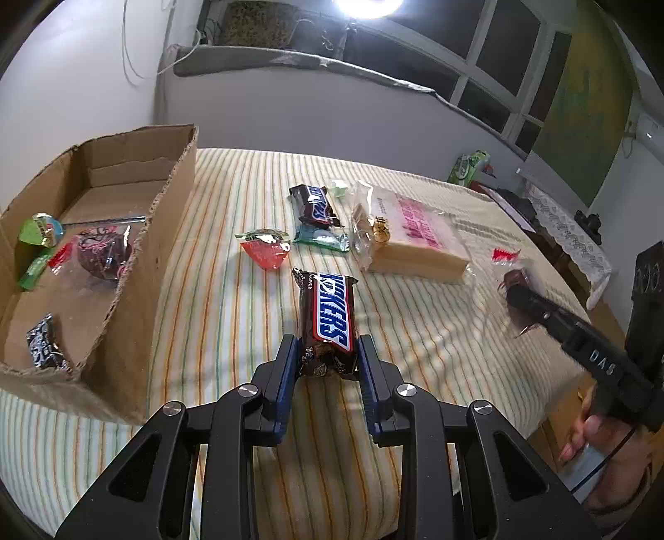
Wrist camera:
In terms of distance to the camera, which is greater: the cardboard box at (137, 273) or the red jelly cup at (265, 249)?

red jelly cup

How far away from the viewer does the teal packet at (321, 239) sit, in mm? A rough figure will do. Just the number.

209

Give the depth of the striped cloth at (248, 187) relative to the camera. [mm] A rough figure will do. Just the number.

248

